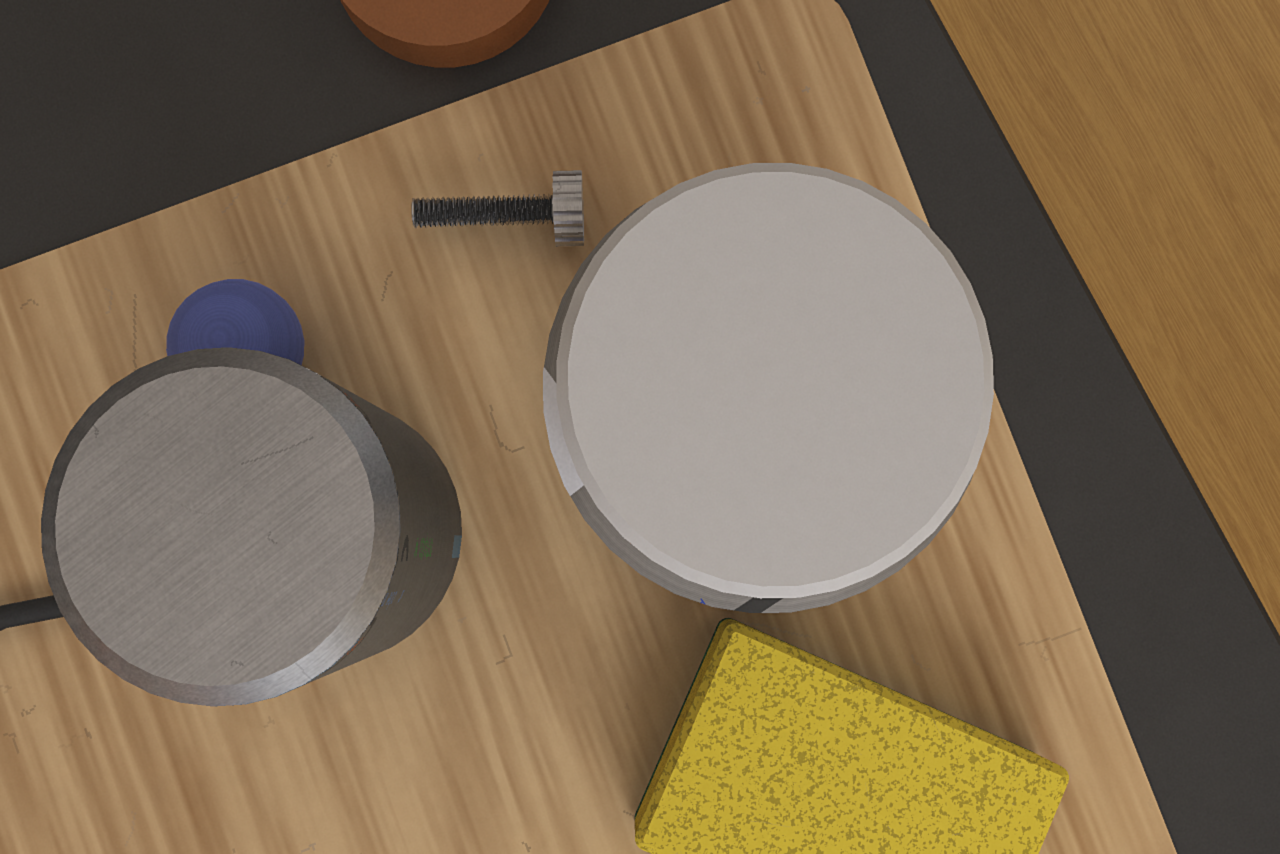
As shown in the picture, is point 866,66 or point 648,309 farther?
point 866,66

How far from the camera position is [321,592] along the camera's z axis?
0.982ft

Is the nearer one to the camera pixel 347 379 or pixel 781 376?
pixel 781 376

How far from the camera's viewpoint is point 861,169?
430mm

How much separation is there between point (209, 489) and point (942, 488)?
13.1cm

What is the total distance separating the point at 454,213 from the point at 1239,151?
1.083 meters

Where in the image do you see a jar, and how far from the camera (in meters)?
(768,387), 0.272 meters

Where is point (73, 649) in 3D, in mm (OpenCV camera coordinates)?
(-144, 56, 419)

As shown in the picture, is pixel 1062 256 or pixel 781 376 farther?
pixel 1062 256

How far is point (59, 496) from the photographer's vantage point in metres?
0.300

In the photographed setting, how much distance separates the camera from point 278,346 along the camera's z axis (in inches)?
15.66

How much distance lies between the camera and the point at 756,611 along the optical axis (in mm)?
289

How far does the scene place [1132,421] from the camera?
0.427m

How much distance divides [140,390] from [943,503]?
5.73 inches

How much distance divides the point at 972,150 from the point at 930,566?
0.358 feet

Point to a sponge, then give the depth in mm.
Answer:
(832, 766), 386 mm

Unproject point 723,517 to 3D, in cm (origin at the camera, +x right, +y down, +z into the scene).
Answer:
(1.4, 1.5, 27.0)

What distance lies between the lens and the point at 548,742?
418 millimetres

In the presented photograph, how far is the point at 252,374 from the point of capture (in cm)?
30.2
